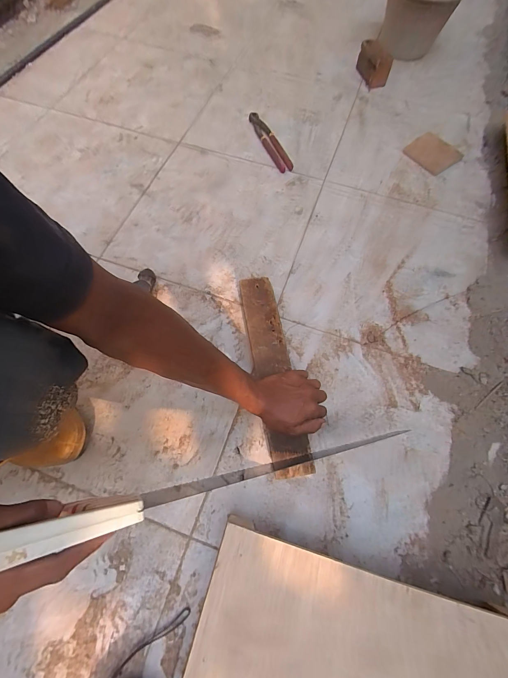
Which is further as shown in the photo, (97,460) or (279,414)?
(97,460)

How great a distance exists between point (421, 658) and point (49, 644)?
0.48m

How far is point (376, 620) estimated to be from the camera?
354 mm

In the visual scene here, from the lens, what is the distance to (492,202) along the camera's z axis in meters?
0.70

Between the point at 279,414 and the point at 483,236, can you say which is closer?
the point at 279,414

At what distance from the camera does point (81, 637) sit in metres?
0.40

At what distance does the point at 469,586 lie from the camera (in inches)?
16.70

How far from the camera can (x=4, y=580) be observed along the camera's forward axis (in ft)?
0.75

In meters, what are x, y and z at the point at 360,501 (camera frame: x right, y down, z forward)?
(0.169, 0.258, 0.465)

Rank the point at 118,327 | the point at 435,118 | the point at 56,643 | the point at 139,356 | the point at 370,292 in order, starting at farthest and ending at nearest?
the point at 435,118 > the point at 370,292 > the point at 56,643 > the point at 139,356 > the point at 118,327

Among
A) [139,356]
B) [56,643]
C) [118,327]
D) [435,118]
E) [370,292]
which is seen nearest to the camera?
[118,327]

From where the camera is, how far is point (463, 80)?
2.920ft

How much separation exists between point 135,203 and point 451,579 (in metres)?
0.93

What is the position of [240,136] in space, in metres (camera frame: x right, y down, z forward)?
(-0.037, -0.559, 0.809)

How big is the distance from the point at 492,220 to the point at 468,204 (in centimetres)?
6.8

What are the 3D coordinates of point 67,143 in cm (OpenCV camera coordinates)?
(-51.7, -54.1, 80.9)

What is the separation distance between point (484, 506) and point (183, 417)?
19.74 inches

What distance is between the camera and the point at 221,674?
33.5 centimetres

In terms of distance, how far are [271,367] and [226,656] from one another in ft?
1.19

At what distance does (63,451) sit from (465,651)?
1.901ft

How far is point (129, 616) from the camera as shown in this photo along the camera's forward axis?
1.340 ft

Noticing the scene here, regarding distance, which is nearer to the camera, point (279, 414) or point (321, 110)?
point (279, 414)

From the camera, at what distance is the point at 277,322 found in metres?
0.53
